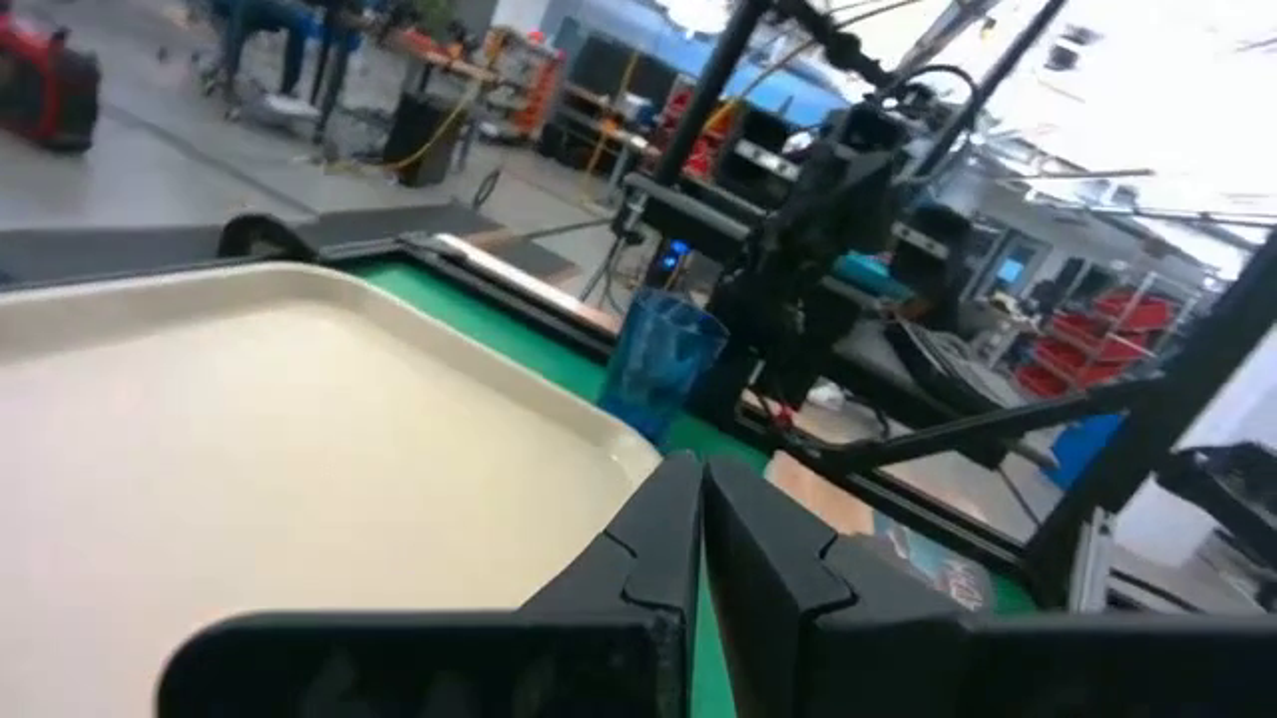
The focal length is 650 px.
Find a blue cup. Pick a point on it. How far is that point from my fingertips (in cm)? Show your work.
Where the fingertips would meet: pixel (704, 478), depth ≈ 11.0 cm
Blue cup: pixel (671, 340), depth ≈ 51.5 cm
Forward = object depth - fingertip depth = 51.5 - 11.0 = 40.5 cm
Right of the fingertips ≈ 1.2 cm
Down from the fingertips ≈ -3.9 cm
Distance = √(forward² + right² + down²) = √(40.5² + 1.2² + (-3.9)²) = 40.7 cm
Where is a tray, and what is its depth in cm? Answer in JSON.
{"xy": [282, 451], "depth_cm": 35.8}
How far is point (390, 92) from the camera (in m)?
4.978
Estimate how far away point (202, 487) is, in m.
0.310
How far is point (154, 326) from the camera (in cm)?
40.2
